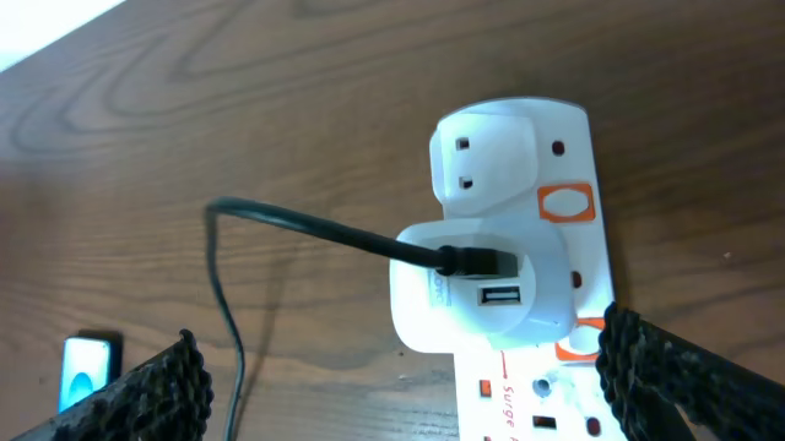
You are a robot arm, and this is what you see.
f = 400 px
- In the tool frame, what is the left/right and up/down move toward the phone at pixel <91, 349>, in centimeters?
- You'd move 25 centimeters to the left and 17 centimeters down.
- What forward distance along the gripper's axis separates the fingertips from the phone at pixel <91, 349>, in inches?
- Around 7 inches to go.
